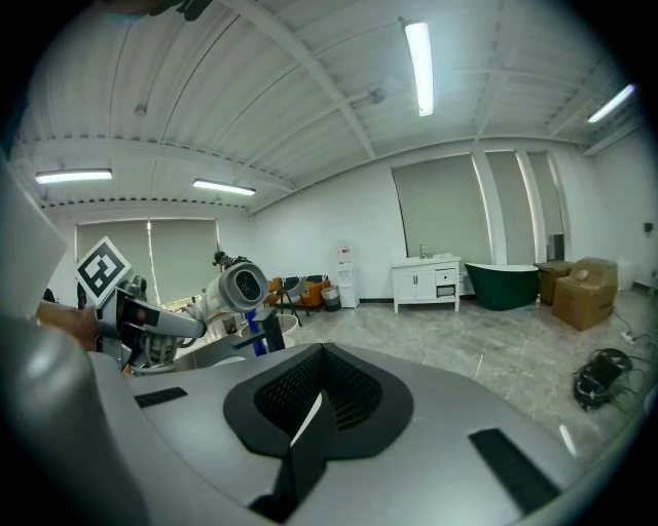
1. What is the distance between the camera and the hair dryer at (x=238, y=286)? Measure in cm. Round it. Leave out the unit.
19
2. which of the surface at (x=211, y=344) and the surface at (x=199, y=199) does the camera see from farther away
surface at (x=199, y=199)
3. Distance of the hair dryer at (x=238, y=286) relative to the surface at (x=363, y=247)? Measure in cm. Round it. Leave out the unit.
281
